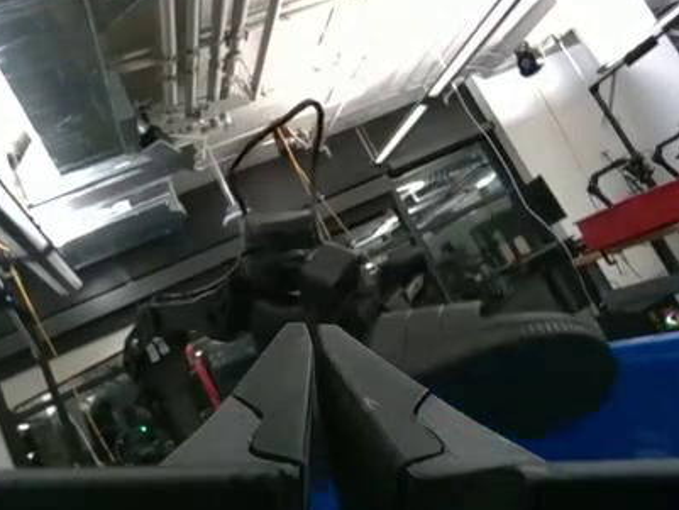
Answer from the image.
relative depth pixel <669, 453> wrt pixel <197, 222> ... -488.1cm.
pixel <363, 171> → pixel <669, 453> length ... 525.8cm.
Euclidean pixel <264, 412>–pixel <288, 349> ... 2.2cm.
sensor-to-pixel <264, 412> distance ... 6.8cm.
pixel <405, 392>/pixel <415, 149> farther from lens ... Pixel <415, 149>.
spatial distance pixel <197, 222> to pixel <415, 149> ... 233.5cm.
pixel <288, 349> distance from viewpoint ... 8.9cm.
